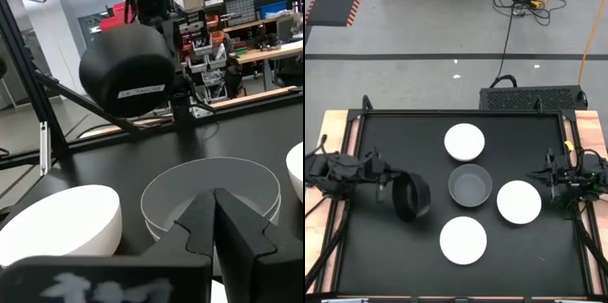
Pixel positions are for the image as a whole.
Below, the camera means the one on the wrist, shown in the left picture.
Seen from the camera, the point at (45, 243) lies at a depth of 381 millimetres.
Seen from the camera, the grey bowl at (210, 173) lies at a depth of 387 millimetres.
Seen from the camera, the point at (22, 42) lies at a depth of 700 millimetres.
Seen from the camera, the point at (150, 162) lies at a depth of 593 millimetres.
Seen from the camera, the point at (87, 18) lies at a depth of 4869 millimetres.
